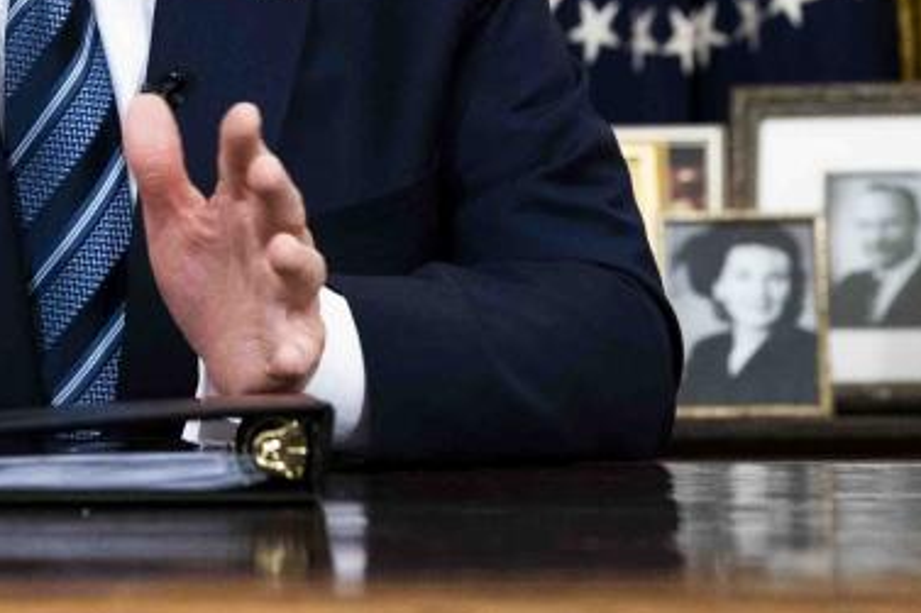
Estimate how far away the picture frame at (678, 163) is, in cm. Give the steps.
Endpoints: (616, 133), (726, 133)
Real size ~ 13.1 cm
Size in the image = 726 - 616 = 110 px
Focal length ~ 3150 px
Depth = focal length * real size / size in the image = 3150 * 13.1 / 110 = 375.1 cm
